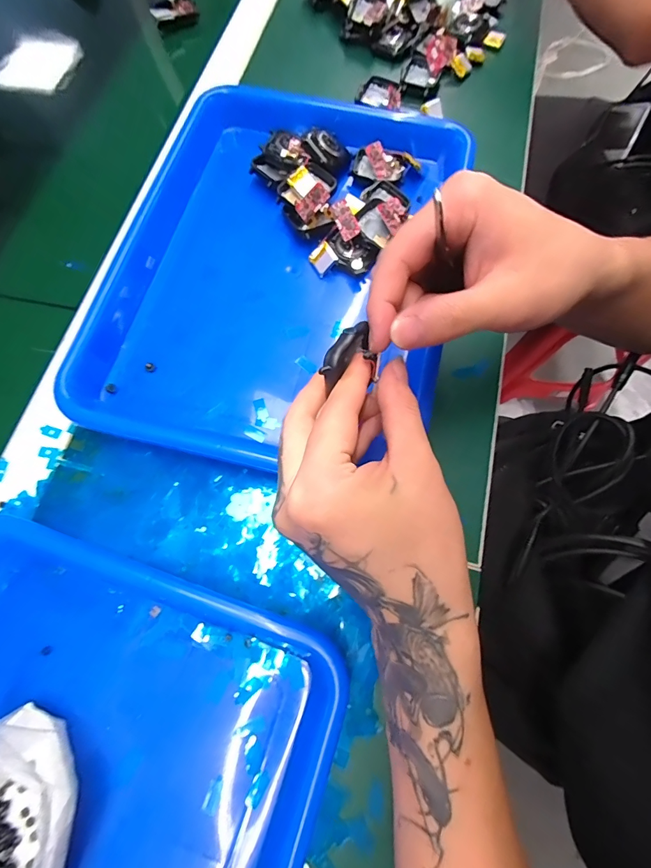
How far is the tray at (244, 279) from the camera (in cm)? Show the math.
Opposite edges: (345, 103), (161, 447)
Real size ≈ 30.9 cm
Size in the image = √((345 − 161)² + (447 − 103)²) = 390 px
Focal length ≈ 380 px
Depth = focal length × real size ÷ size in the image = 380 × 30.9 ÷ 390 = 30.1 cm
